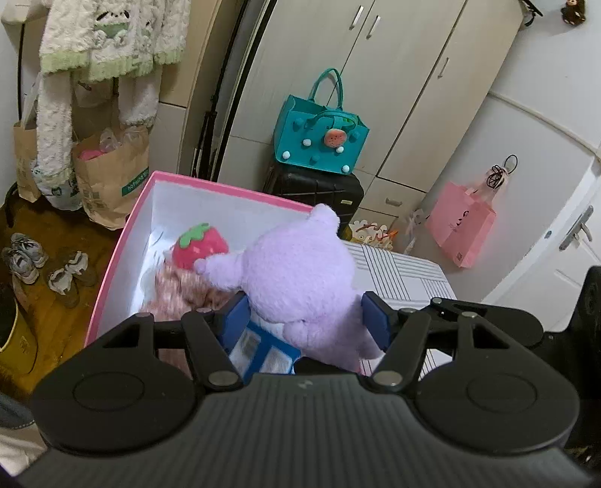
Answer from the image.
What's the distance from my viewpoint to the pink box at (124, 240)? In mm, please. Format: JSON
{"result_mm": 208}
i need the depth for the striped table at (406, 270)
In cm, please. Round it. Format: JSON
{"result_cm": 52}
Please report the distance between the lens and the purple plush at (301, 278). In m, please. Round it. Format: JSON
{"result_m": 0.15}
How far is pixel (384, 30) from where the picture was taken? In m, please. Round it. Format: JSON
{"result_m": 0.80}
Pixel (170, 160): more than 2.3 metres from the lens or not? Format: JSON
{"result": false}
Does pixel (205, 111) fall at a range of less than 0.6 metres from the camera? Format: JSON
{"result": false}
